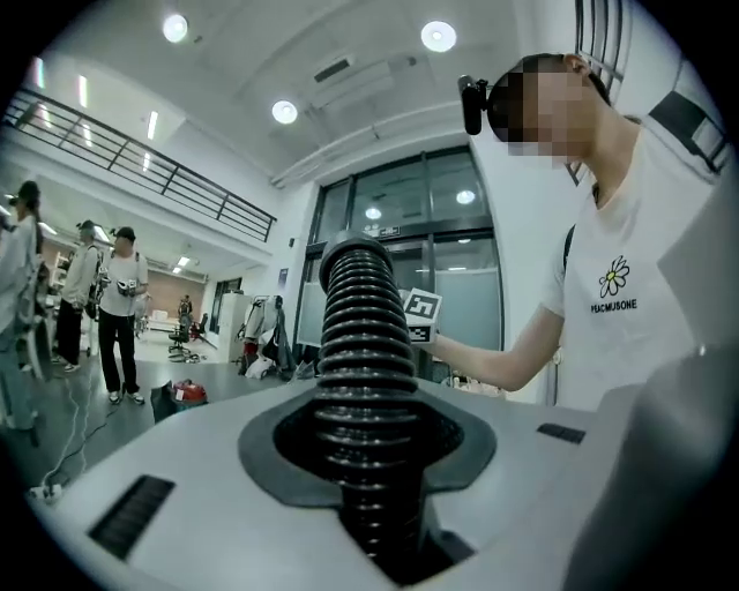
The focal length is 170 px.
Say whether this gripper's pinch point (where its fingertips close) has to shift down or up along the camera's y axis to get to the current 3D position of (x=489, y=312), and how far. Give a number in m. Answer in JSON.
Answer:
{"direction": "down", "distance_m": 0.213}

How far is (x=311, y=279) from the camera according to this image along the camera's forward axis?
376.2cm

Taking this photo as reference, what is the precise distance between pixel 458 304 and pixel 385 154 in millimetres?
3320

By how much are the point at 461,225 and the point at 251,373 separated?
14.046ft

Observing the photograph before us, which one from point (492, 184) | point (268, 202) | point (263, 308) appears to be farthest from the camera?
point (268, 202)

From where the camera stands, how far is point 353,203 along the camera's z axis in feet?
11.961

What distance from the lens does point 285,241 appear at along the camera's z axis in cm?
383.5

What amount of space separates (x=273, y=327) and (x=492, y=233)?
13.257 feet

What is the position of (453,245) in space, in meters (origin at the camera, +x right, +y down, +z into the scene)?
(1.282, -0.708, 2.426)

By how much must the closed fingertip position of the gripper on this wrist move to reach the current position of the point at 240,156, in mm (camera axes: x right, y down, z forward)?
(-3260, -3542, 3076)

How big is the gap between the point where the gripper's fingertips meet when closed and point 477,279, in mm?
2578

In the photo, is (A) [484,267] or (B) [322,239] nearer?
(A) [484,267]

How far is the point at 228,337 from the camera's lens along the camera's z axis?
3.515 meters

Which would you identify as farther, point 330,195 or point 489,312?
point 330,195

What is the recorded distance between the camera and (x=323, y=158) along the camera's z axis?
3477mm

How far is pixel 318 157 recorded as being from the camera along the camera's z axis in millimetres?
3471

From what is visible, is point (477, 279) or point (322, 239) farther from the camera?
point (322, 239)

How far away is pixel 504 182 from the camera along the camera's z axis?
182.4cm

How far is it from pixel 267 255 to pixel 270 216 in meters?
1.145

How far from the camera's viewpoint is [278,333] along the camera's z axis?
3.036 meters

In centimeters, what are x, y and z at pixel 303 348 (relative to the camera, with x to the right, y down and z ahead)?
(-141.4, 122.1, 359.0)

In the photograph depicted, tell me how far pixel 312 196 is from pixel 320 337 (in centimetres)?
335.5

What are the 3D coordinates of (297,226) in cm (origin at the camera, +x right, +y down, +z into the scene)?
(-163.8, -152.6, 376.0)

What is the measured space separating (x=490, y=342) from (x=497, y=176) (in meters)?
2.337

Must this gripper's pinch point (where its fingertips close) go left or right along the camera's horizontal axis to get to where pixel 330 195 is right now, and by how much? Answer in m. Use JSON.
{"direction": "left", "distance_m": 0.966}

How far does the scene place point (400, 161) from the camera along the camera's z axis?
3239 mm

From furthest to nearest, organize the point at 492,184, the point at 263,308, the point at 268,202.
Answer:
the point at 268,202 → the point at 263,308 → the point at 492,184
